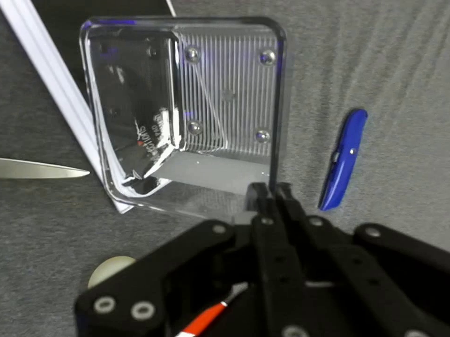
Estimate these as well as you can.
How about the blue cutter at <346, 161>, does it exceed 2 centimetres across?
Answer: yes
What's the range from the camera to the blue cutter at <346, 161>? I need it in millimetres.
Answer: 445 millimetres
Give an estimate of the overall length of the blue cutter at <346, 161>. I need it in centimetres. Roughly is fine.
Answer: 14 centimetres
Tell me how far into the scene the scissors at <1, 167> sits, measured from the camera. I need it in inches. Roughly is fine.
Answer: 10 inches
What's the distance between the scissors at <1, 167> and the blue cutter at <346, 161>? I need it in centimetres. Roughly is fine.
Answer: 38 centimetres
